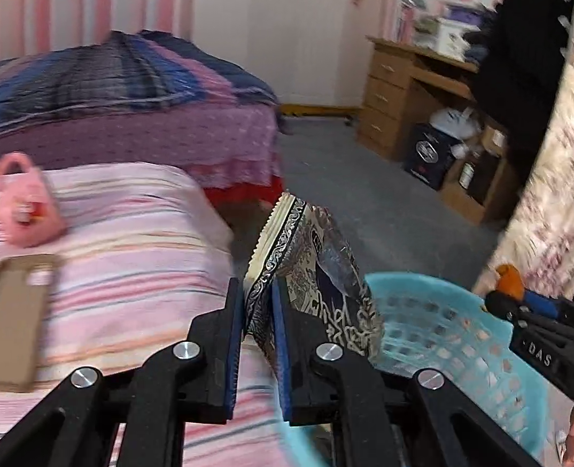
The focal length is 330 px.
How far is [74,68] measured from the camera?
0.963 m

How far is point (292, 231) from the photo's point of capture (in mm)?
139

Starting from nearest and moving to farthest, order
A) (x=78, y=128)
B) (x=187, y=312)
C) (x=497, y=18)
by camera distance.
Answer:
(x=187, y=312) → (x=78, y=128) → (x=497, y=18)

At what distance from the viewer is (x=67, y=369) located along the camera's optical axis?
0.187 metres

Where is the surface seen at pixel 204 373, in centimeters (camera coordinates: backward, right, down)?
(-7.5, -2.0, 3.5)

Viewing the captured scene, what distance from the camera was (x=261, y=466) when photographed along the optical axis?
0.539 ft

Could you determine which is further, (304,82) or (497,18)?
(304,82)

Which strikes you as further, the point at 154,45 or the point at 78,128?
the point at 154,45

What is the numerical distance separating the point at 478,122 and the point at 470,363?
166.5 centimetres

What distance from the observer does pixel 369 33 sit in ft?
7.537

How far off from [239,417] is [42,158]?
836mm

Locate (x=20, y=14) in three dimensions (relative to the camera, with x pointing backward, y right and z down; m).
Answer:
(-1.478, -2.035, -1.667)

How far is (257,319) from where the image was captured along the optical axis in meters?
0.118

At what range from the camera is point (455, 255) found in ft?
4.039

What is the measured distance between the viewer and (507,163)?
4.101ft

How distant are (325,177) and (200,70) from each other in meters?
0.866

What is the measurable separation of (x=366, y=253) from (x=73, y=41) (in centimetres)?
257.9

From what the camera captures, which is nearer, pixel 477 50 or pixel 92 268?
pixel 92 268

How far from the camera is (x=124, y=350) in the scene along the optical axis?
21.1 centimetres

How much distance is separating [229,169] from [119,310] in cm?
74.9

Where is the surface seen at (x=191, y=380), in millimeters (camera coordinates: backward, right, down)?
(-72, -22, 36)

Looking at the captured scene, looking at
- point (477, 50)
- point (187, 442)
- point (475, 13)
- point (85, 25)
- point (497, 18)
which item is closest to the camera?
point (187, 442)

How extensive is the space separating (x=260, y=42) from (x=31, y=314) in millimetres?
2280
